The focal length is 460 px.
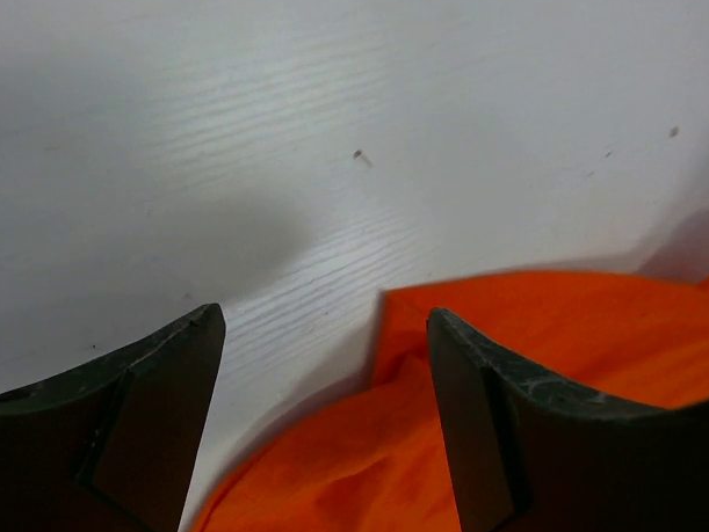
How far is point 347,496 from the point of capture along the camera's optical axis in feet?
0.761

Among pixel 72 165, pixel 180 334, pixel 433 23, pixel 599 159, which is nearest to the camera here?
pixel 180 334

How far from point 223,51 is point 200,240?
6.9cm

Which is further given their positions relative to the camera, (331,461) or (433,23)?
(331,461)

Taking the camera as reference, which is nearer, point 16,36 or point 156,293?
point 16,36

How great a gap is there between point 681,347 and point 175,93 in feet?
1.074

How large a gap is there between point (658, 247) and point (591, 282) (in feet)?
0.241

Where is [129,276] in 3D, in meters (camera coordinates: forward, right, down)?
(0.163, -0.082, 0.004)

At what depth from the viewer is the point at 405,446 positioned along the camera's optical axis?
0.232 m

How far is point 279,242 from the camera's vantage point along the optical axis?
18.6 cm

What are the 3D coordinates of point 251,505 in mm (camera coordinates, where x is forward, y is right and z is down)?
(210, -48, 112)

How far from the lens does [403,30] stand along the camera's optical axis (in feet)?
0.614

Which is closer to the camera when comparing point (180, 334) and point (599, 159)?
point (180, 334)

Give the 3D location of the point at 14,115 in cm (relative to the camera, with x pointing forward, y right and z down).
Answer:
(13.7, -10.6, -4.7)

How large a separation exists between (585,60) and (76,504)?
0.889ft

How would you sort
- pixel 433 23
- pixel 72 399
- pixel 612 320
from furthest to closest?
pixel 612 320 → pixel 433 23 → pixel 72 399

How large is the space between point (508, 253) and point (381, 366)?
0.297ft

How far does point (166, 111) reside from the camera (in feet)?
0.512

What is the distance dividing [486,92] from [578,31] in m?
0.063

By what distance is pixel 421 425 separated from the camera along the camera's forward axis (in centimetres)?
23.1

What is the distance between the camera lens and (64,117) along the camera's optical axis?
143 mm

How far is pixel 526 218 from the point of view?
242 millimetres

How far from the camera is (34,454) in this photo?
5.9 centimetres
